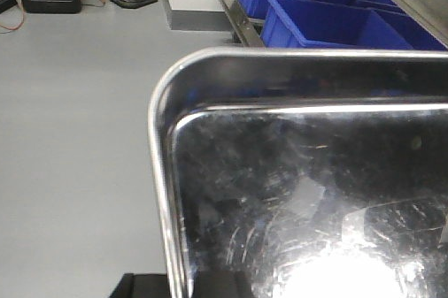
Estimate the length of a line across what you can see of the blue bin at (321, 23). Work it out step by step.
Actual size ≈ 48.7 cm
Opposite edges: (265, 20), (391, 27)
Apparent size = sqrt((391 - 265)^2 + (27 - 20)^2) = 126 px
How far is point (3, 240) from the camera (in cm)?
134.2
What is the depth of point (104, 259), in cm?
133.2
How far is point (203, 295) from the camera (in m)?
0.10
